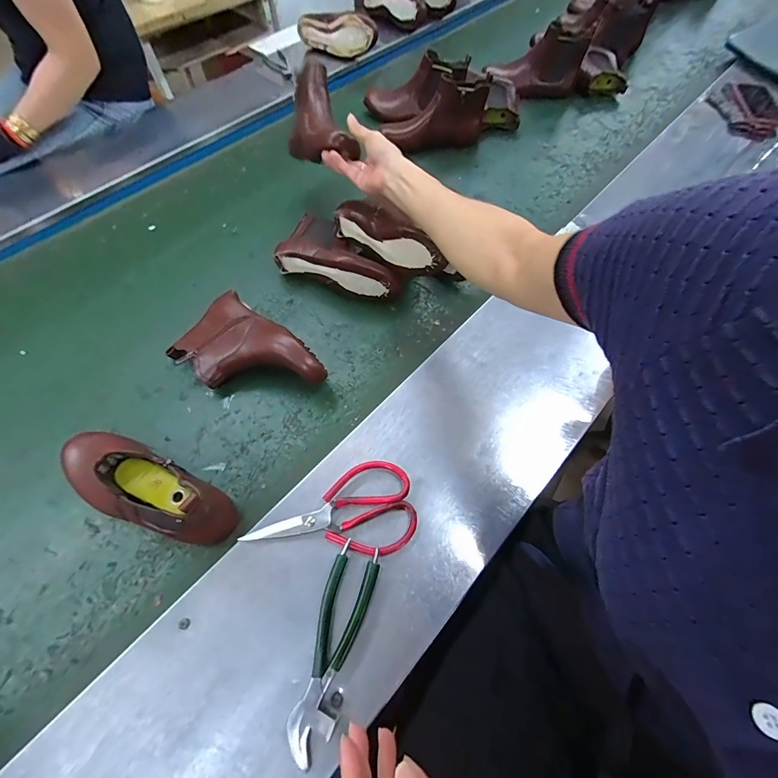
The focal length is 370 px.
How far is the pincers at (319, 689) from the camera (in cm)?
38.2
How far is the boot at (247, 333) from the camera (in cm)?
55.0
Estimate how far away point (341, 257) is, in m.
0.61
